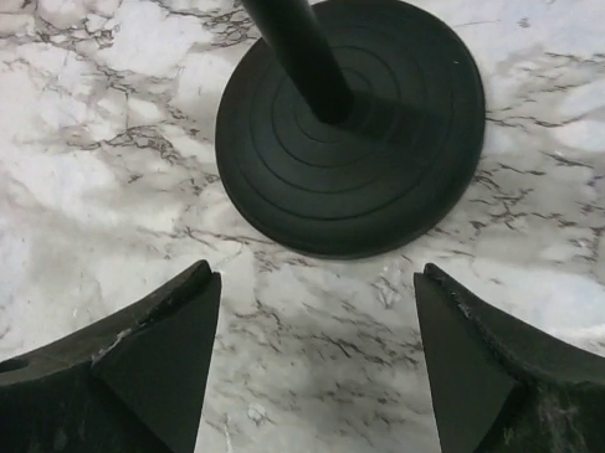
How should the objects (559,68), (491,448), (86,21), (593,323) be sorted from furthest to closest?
(86,21) > (559,68) > (593,323) > (491,448)

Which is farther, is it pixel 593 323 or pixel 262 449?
pixel 262 449

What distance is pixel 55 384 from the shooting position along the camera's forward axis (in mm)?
68

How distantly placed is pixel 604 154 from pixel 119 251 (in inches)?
8.14

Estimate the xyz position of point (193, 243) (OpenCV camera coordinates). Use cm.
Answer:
(-4.8, 0.7, 21.8)

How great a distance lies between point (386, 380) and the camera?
0.587 feet

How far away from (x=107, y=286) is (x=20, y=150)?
0.10 m

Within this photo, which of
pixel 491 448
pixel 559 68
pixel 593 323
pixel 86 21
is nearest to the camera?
pixel 491 448

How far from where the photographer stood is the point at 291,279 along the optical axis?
19.9 centimetres

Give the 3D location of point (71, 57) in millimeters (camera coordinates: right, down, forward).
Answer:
(-124, -91, 267)

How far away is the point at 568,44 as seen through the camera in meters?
0.18

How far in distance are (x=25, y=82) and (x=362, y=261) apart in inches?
8.48

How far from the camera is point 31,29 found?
11.11 inches

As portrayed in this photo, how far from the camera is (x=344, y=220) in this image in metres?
0.18

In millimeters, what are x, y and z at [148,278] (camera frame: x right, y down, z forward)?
(-68, 23, 221)

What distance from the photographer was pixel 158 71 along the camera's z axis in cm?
24.6

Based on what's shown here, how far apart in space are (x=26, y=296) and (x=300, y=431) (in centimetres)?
14.9

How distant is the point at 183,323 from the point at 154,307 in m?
0.01

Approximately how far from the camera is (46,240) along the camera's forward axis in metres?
0.24

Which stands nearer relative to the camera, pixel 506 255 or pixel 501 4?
pixel 506 255

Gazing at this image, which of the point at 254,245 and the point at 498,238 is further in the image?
the point at 254,245

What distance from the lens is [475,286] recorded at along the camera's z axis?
176mm

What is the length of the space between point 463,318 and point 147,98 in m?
0.20
